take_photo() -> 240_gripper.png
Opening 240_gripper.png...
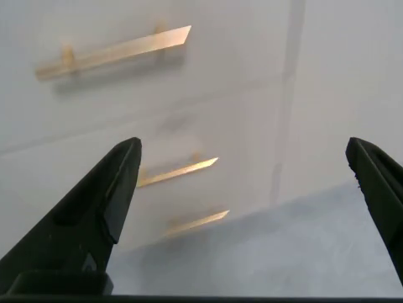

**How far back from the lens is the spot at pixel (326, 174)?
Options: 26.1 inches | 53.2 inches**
26.1 inches

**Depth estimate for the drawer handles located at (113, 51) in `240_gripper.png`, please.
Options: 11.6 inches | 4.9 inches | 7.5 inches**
11.6 inches

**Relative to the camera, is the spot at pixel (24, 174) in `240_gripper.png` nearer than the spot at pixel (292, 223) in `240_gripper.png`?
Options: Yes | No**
Yes

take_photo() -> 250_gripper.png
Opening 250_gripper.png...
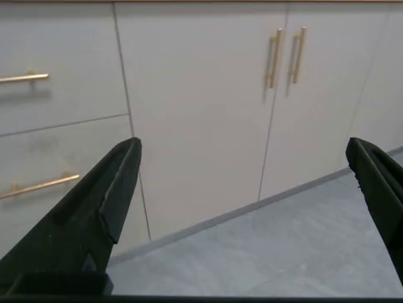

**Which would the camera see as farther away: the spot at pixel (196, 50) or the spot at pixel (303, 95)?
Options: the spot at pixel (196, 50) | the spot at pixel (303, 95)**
the spot at pixel (303, 95)

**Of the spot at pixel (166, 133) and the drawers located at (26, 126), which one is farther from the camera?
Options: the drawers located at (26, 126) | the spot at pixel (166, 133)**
the spot at pixel (166, 133)

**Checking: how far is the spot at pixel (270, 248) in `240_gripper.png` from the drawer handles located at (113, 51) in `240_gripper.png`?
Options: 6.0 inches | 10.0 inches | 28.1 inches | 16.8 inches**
28.1 inches

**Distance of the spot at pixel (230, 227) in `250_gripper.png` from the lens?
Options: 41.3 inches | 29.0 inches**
41.3 inches

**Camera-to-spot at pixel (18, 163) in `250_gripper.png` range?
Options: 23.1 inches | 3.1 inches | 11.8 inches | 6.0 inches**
23.1 inches

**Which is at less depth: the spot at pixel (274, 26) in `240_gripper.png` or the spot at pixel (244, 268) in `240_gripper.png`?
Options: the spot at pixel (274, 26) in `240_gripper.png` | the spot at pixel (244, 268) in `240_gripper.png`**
the spot at pixel (274, 26) in `240_gripper.png`

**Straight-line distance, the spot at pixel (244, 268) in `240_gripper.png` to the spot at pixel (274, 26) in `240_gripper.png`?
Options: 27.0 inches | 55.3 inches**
27.0 inches

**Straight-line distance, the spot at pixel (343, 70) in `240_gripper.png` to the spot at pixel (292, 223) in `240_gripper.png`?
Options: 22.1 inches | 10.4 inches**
22.1 inches

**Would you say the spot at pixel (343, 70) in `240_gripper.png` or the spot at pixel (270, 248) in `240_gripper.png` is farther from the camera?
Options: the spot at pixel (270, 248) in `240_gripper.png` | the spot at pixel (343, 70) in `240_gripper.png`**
the spot at pixel (270, 248) in `240_gripper.png`

